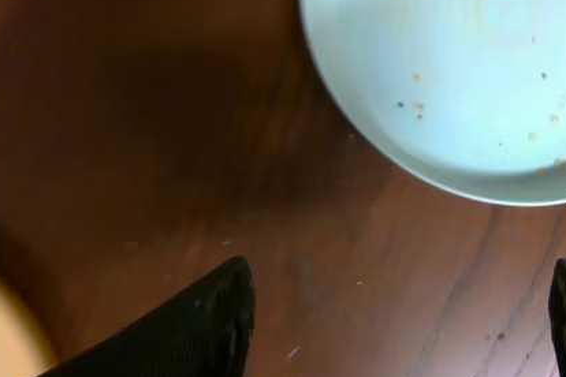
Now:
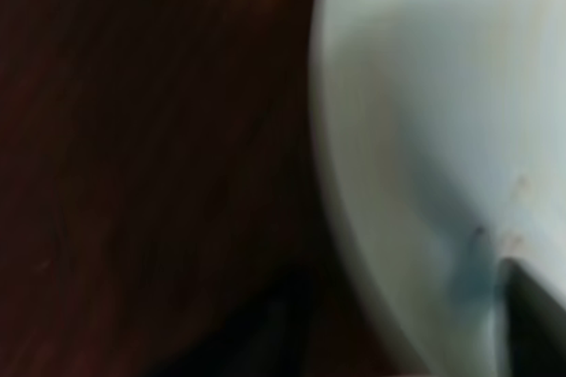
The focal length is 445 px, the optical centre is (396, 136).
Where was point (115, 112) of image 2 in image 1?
[189, 143]
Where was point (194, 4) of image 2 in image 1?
[220, 85]
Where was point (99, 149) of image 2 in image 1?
[184, 163]
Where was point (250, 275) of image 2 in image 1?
[268, 213]
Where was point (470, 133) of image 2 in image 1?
[363, 119]
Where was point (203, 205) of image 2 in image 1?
[239, 181]
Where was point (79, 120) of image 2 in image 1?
[173, 151]
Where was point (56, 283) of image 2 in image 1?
[172, 233]
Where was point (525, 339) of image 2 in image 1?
on the gripper
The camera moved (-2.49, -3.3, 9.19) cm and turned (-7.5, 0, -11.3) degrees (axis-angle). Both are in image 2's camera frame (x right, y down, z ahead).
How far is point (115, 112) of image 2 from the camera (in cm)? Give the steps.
Match in image 1: (189, 143)
Lens distortion: small
With the camera's turn undone = (189, 143) rotated by (7.5, 0, 11.3) degrees = (195, 43)
Shift in x = 195 - 115 = 80 px
Pixels from centre = 195 - 396 = -201 px
Depth = (focal length × move right - pixels from centre × move ahead) / shift = (445 × (-2.49) - (-201) × 9.19) / 80 = (-1108.05 - (-1847.19)) / 80 = 739.14 / 80 = 9.2 cm
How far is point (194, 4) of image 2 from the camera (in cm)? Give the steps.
Match in image 1: (220, 85)
Lens distortion: small
With the camera's turn undone = (220, 85) rotated by (7.5, 0, 11.3) degrees = (234, -10)
Shift in x = 234 - 194 = 40 px
Pixels from centre = 234 - 396 = -162 px
Depth = (focal length × move right - pixels from centre × move ahead) / shift = (445 × (-2.49) - (-162) × 9.19) / 40 = (-1108.05 - (-1488.78)) / 40 = 380.73 / 40 = 9.5 cm
